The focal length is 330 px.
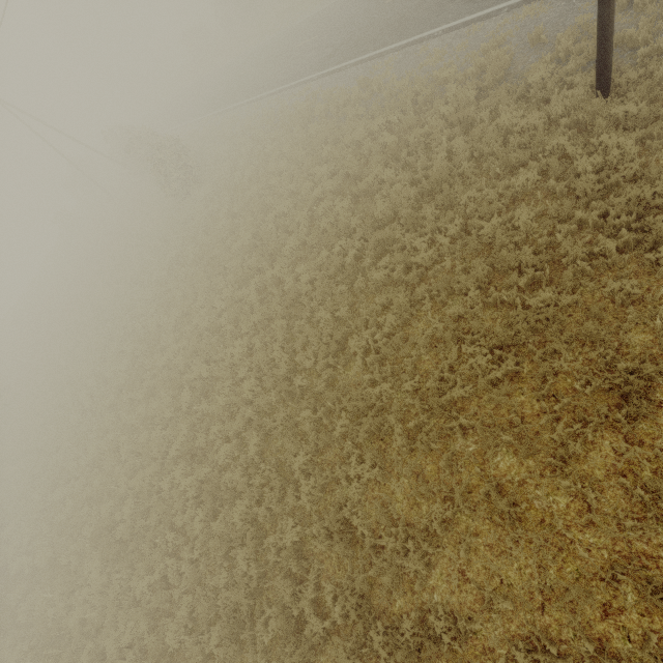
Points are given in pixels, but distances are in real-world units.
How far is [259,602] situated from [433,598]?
390 cm

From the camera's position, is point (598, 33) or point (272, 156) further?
point (272, 156)

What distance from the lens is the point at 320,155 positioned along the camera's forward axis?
14367mm

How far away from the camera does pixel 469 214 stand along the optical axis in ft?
28.6

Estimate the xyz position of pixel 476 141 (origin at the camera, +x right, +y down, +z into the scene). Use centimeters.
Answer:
(404, -532, 927)

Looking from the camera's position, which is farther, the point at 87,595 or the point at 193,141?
the point at 193,141

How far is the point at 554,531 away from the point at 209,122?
31.8 metres

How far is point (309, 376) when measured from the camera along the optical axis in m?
9.61

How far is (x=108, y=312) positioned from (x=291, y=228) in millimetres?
15177

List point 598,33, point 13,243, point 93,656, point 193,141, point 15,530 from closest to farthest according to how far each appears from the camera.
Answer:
1. point 598,33
2. point 93,656
3. point 15,530
4. point 193,141
5. point 13,243

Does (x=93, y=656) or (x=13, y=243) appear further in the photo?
(x=13, y=243)

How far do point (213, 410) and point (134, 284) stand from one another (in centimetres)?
1373

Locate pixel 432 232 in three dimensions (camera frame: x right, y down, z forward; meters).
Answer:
(2.80, -2.75, 9.20)

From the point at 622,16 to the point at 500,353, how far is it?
9655 mm

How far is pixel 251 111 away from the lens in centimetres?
2186

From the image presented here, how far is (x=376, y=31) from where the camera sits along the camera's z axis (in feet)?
51.6

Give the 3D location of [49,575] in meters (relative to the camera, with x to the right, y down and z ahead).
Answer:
(-10.36, 8.95, 12.16)

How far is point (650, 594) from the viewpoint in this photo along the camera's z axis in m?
4.42

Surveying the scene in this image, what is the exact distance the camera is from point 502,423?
6.37 meters

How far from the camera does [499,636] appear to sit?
5172 mm

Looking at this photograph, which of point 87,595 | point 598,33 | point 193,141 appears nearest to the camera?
point 598,33

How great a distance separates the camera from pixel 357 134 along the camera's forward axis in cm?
1268

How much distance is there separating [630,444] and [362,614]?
17.9 ft
